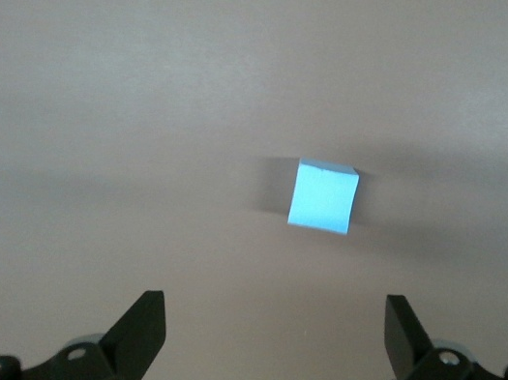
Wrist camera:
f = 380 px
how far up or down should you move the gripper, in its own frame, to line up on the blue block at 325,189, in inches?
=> Move the gripper 1.2 inches up.
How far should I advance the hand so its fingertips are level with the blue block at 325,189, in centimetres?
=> Still 20.3 centimetres.
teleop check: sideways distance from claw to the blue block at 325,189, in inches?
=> I'd say 1.4 inches right.
